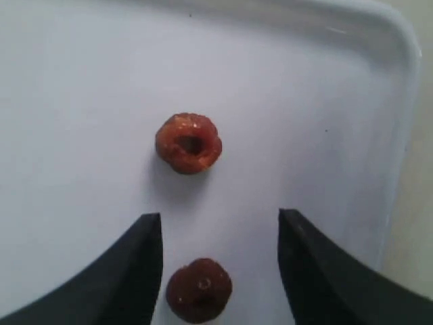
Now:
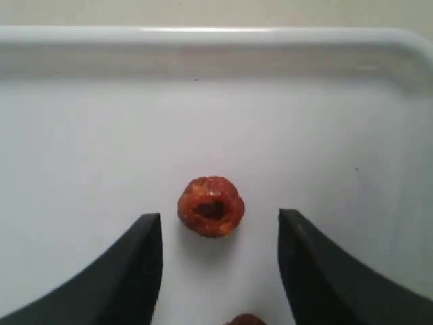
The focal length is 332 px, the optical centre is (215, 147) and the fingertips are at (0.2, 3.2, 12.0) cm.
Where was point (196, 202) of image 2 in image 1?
[178, 132]
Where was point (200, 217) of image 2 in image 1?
[179, 148]
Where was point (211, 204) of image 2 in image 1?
[192, 136]
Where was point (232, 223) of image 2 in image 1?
[210, 159]
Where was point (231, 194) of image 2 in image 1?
[212, 130]
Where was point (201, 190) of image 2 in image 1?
[185, 121]
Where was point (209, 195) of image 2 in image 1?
[191, 127]
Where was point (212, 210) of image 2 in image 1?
[192, 143]
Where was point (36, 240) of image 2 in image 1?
out of view
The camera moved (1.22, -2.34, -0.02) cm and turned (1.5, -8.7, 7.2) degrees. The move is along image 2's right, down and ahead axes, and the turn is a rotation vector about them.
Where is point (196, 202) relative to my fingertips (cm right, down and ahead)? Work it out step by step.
In image 1: (178, 132)
Lens distortion: small
Without the rotation = (178, 132) rotated by (-1.5, 8.7, -7.2) degrees = (227, 142)
Parallax in y = 142 − 202 = -60 px
Pixels from centre = 142 − 147 = -5 px
Depth = (focal length × move down − pixels from centre × move ahead) / parallax = (332 × (-2.34) − (-5) × (-0.02)) / (-60) = (-776.88 − 0.1) / (-60) = -776.98 / (-60) = 12.9 cm
Right of the camera = (x − centre x) × depth / focal length = (196 − 215) × 12.9 / 332 = -0.7 cm
Down from the camera = (y − centre y) × depth / focal length = (202 − 147) × 12.9 / 332 = 2.1 cm
Offset = (right, down, depth) − fingertips = (-0.7, 2.1, 12.9) − (0.2, 3.2, 12.0) = (-0.9, -1.1, 0.9) cm
Between the fingers? maybe
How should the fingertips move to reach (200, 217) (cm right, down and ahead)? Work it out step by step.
In image 1: (179, 148)
Lens distortion: small
Without the rotation = (179, 148) rotated by (-1.5, 8.7, -7.2) degrees = (230, 158)
Parallax in y = 158 − 217 = -59 px
Pixels from centre = 158 − 147 = 11 px
Depth = (focal length × move down − pixels from centre × move ahead) / parallax = (332 × (-2.34) − 11 × (-0.02)) / (-59) = (-776.88 − (-0.22)) / (-59) = -776.66 / (-59) = 13.2 cm
Right of the camera = (x − centre x) × depth / focal length = (200 − 215) × 13.2 / 332 = -0.6 cm
Down from the camera = (y − centre y) × depth / focal length = (217 − 147) × 13.2 / 332 = 2.8 cm
Offset = (right, down, depth) − fingertips = (-0.6, 2.8, 13.2) − (0.2, 3.2, 12.0) = (-0.8, -0.4, 1.2) cm
Between the fingers? maybe
